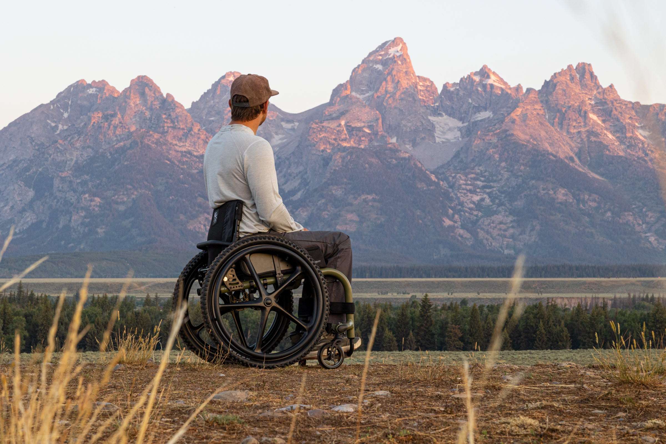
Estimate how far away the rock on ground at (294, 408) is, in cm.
519.1
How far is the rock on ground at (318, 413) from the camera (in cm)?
502.7
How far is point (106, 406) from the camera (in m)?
5.047
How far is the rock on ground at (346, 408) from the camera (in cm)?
524.6
